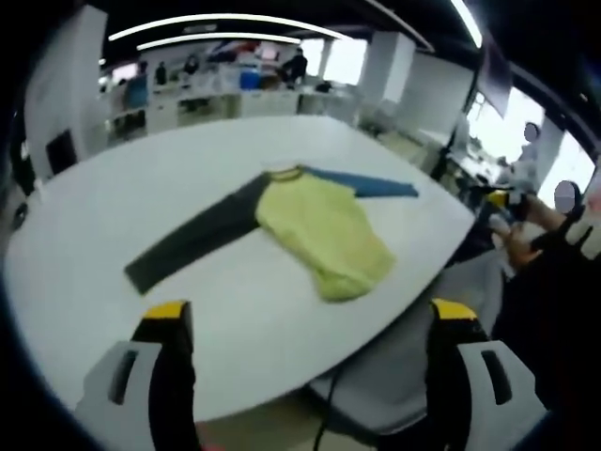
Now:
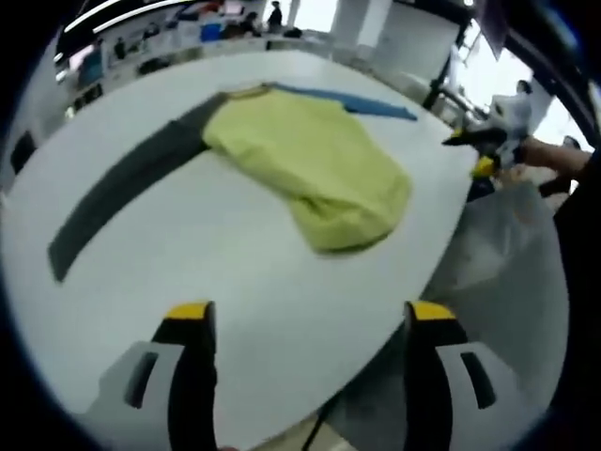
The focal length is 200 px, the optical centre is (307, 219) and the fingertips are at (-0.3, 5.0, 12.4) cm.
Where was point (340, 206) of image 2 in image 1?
[336, 276]
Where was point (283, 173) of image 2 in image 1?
[307, 252]
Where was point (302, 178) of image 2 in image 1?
[318, 257]
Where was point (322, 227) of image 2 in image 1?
[325, 287]
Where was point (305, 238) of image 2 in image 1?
[315, 292]
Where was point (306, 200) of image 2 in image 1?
[319, 271]
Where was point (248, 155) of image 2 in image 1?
[286, 237]
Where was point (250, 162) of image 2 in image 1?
[287, 242]
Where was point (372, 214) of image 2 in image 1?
[356, 282]
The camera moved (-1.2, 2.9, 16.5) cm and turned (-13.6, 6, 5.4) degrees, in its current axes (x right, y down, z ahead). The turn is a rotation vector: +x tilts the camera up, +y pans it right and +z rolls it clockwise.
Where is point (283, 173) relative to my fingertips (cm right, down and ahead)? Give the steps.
Same point in image 1: (307, 252)
Lens distortion: too large to triangulate
Depth ≈ 23.3 cm
Right of the camera ≈ -2.9 cm
Down from the camera ≈ -5.5 cm
Offset = (right, down, depth) - fingertips = (-2.9, -5.5, 23.3) - (-0.3, 5.0, 12.4) = (-2.6, -10.5, 10.9) cm
Between the fingers? no
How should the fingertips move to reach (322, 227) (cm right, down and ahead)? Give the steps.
Same point in image 1: (325, 287)
Lens distortion: too large to triangulate
Depth ≈ 19.9 cm
Right of the camera = (x - centre x) × depth / focal length = (322 - 307) × 19.9 / 200 = 1.5 cm
Down from the camera = (y - centre y) × depth / focal length = (227 - 219) × 19.9 / 200 = 0.8 cm
Offset = (right, down, depth) - fingertips = (1.5, 0.8, 19.9) - (-0.3, 5.0, 12.4) = (1.8, -4.2, 7.5) cm
Between the fingers? no
